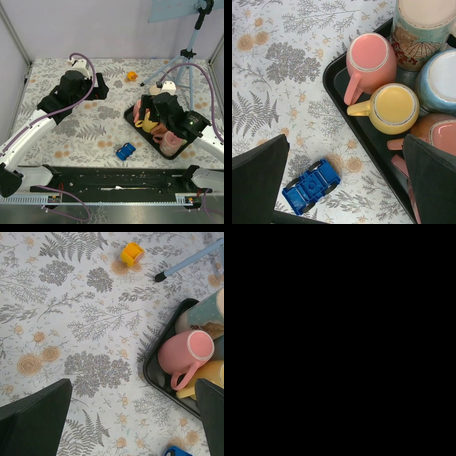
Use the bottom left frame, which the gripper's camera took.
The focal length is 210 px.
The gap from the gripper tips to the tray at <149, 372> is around 30.3 centimetres.
